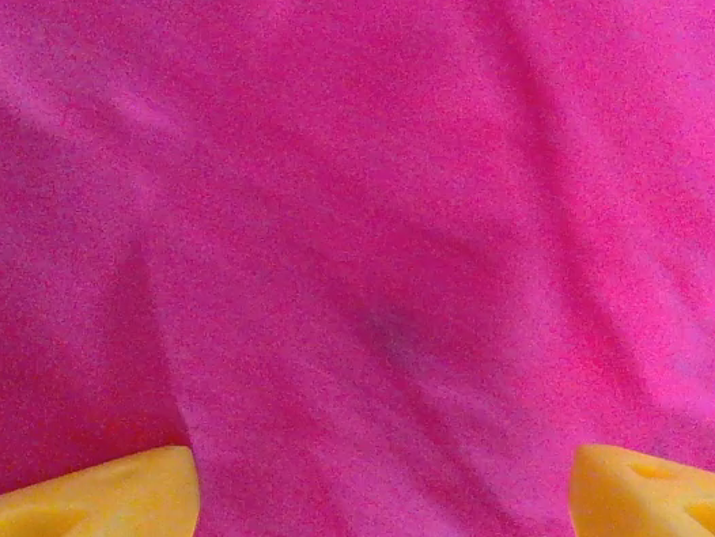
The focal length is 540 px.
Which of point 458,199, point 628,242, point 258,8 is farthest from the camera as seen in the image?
point 628,242

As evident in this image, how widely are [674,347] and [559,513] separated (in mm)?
58

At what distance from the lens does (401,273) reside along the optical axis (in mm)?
105

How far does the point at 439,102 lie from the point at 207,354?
0.06 metres

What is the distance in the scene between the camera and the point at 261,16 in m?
0.08

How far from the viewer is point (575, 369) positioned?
13.4cm

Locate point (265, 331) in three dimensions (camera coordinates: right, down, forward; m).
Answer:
(-0.016, 0.011, 0.096)

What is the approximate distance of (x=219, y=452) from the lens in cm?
9.7

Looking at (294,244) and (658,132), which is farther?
(658,132)

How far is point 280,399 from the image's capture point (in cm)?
10.0

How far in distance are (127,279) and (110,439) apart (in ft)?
0.09

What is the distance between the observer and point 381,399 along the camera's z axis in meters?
0.11

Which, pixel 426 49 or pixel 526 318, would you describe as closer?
pixel 426 49

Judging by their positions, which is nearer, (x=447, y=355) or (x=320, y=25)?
(x=320, y=25)

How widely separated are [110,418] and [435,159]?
0.239 feet

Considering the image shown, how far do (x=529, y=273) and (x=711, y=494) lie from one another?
5.9 centimetres

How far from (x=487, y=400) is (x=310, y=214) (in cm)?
6.3

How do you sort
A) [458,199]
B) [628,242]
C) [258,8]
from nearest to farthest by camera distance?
[258,8] → [458,199] → [628,242]

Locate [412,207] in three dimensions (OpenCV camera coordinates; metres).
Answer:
(0.011, -0.012, 0.103)

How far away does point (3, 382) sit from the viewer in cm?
7.9

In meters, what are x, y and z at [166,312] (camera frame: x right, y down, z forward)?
(-0.031, 0.007, 0.087)

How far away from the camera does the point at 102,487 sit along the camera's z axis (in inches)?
2.99

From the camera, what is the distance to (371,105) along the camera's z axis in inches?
3.70
